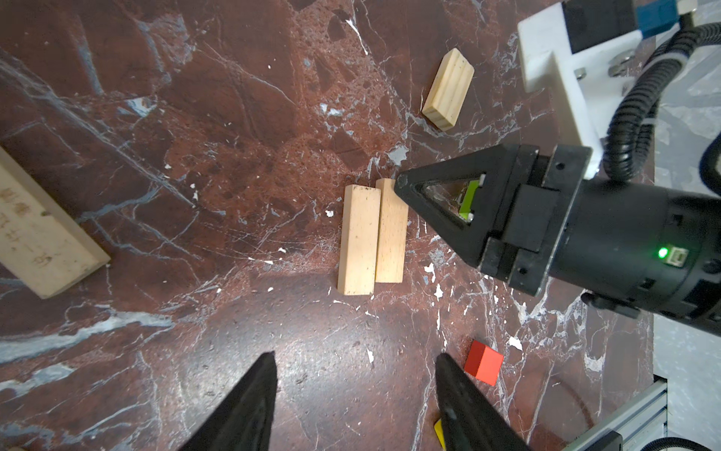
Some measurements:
[request] In this photo, does the spot at pixel (655, 359) lie less than 0.3 m from the point the shot was taken from? (yes/no)
[reply] no
[request] So how far away from us is the spot at pixel (581, 377) in this picture? Tell me briefly.
[reply] Depth: 0.352 m.
[request] Distance from the spot at pixel (340, 207) to the spot at pixel (391, 194)? Tell me briefly.
[reply] I get 0.041 m.
[request] Estimate how far from the lens the spot at pixel (336, 50) is. Tell me briefly.
[reply] It's about 0.192 m away.
